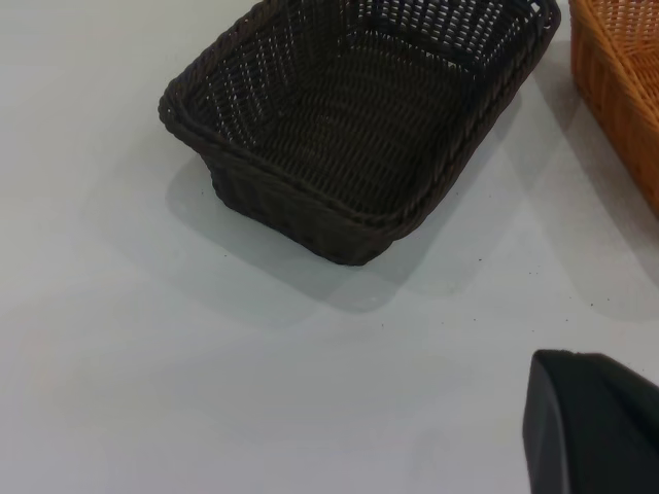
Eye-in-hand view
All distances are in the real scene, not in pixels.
The point at (524, 267) lies at a distance from the point at (271, 334) of about 0.207 m.
The actual distance between the point at (491, 101) and the point at (59, 67) is close to 0.406 m.
The camera is separated from the point at (521, 117) by 0.597 m.
